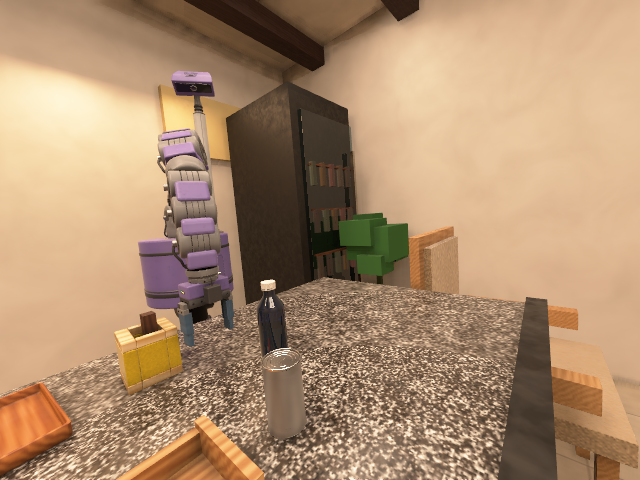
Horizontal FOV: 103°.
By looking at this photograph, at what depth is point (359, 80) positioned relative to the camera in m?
2.500

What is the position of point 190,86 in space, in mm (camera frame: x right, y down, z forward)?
(-555, -658, 1095)

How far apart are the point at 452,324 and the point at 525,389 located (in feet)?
0.955

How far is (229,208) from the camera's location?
103.53 inches

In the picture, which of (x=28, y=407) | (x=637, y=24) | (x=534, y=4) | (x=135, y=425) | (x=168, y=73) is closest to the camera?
(x=135, y=425)

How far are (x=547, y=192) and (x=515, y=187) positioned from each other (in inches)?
7.06

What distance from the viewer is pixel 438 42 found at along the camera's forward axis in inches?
79.60

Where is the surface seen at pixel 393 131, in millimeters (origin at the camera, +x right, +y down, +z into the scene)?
(674, -995, 2343)

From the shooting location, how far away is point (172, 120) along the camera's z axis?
85.31 inches

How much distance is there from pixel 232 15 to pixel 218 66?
63.4cm

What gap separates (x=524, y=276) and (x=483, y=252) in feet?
0.987

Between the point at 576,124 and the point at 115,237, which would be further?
the point at 115,237

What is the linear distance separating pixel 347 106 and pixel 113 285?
2.603 metres

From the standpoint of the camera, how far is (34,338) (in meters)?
1.619

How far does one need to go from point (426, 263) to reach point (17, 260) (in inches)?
92.44

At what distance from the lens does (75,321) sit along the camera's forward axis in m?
1.762

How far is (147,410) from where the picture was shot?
0.463 m

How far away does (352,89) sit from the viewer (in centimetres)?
256.1

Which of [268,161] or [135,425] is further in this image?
[268,161]

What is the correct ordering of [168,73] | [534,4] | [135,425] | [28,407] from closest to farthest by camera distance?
[135,425] < [28,407] < [534,4] < [168,73]

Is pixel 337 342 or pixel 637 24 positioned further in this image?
pixel 637 24

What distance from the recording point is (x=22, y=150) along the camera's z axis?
1.580 meters

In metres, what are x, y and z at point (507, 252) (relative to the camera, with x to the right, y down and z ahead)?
(1.392, 0.093, 1.898)
